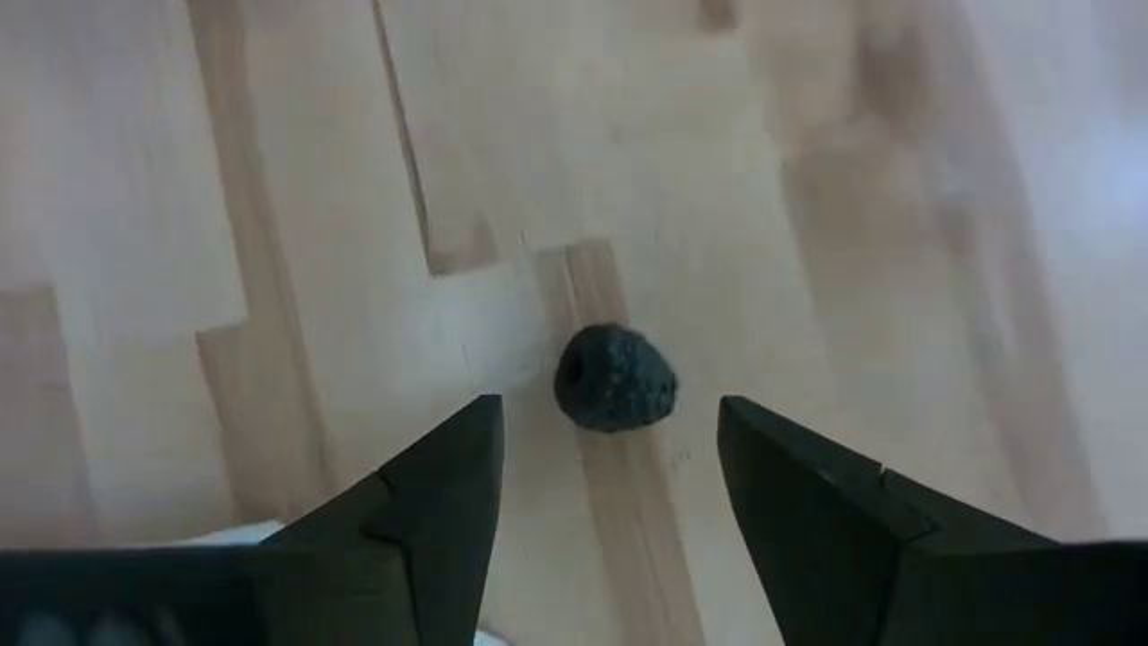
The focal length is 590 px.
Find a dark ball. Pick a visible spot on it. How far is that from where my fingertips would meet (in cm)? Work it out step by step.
Where the fingertips would meet: at (629, 421), depth ≈ 10.9 cm
Dark ball: at (616, 375), depth ≈ 12.1 cm
Ahead = object depth - fingertip depth = 12.1 - 10.9 = 1.2 cm
Right of the fingertips ≈ -0.1 cm
Down from the fingertips ≈ -0.7 cm
Total distance = √(ahead² + right² + down²) = √(1.2² + (-0.1)² + (-0.7)²) = 1.4 cm
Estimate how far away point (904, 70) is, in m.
0.144
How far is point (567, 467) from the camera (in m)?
0.136
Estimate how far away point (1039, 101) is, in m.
0.145
